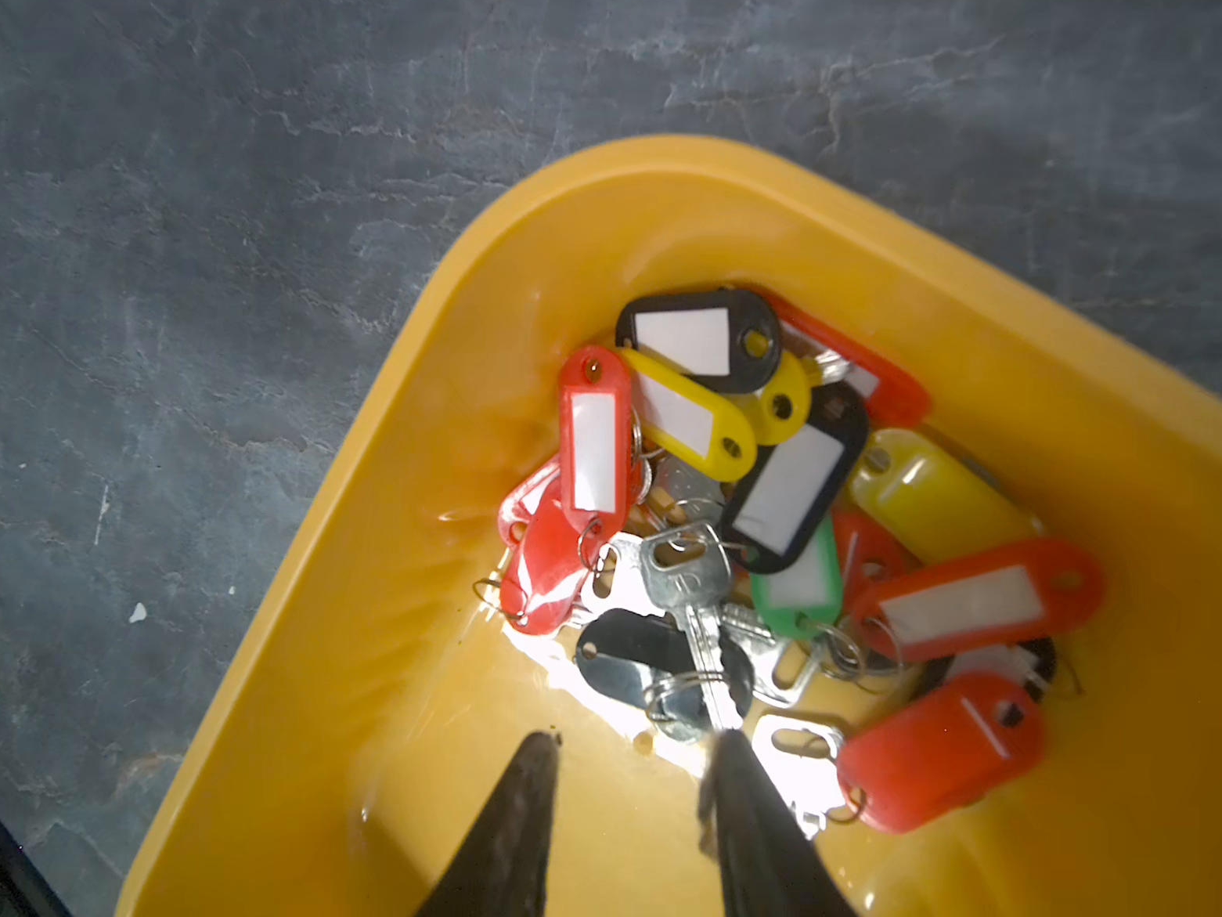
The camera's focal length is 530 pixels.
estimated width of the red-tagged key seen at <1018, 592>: 0.019 m
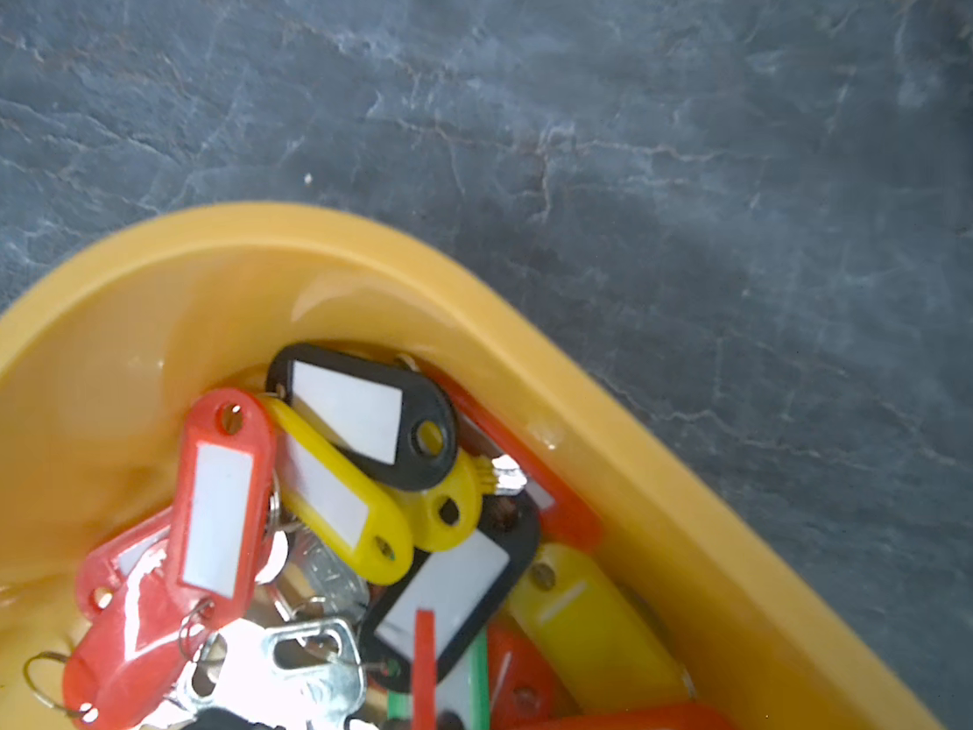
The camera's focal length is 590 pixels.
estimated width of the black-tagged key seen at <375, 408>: 0.021 m
